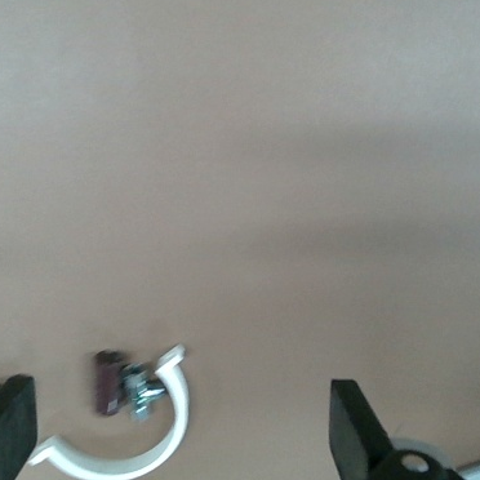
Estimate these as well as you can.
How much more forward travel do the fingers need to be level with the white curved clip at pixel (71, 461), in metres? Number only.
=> 0.35
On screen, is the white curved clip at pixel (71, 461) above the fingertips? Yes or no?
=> no
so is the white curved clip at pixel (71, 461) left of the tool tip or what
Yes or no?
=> yes
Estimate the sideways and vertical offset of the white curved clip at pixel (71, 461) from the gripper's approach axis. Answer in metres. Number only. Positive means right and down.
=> -0.14, 0.23
